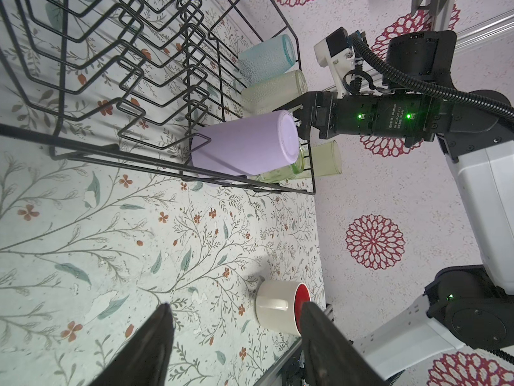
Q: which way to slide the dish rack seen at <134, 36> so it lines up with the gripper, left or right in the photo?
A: right
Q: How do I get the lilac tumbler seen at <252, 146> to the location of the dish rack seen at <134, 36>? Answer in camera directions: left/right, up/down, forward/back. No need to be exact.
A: left 152 mm, up 140 mm, forward 28 mm
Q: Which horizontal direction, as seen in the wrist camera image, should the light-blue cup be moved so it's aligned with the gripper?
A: left
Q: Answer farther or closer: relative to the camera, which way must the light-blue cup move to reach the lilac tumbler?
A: closer
